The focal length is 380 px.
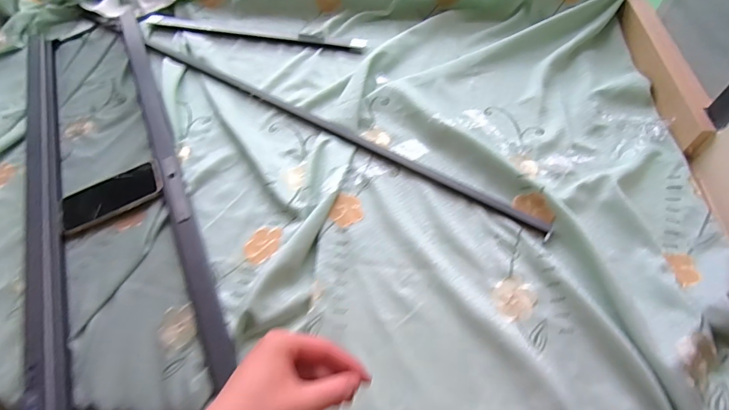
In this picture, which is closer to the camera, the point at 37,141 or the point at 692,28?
the point at 37,141

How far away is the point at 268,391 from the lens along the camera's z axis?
0.950 feet

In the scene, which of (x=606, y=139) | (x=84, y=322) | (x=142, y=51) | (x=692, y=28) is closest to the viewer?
(x=84, y=322)

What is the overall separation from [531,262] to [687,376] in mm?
196

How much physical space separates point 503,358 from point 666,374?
169 mm

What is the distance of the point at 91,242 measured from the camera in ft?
1.94

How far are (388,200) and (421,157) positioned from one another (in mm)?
105

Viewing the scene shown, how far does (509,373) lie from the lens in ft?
1.47

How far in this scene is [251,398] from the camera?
0.28 m

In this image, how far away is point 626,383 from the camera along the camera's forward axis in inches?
17.15

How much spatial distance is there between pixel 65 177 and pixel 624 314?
0.88m

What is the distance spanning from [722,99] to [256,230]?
0.71m

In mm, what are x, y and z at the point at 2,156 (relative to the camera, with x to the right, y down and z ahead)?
(-662, -88, 696)

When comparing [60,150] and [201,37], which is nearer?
[60,150]

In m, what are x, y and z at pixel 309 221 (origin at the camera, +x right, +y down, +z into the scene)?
(-0.079, 0.024, 0.547)

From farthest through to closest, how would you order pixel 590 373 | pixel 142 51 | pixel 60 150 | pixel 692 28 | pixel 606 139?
pixel 692 28, pixel 142 51, pixel 60 150, pixel 606 139, pixel 590 373

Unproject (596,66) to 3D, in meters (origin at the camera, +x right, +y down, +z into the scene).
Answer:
(0.433, -0.259, 0.710)

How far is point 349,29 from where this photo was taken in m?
0.83

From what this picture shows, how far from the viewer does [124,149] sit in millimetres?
709

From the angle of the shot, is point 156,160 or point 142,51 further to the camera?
point 142,51

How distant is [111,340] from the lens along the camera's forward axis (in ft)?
1.66

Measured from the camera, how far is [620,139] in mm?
619

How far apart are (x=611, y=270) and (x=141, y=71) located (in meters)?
0.90
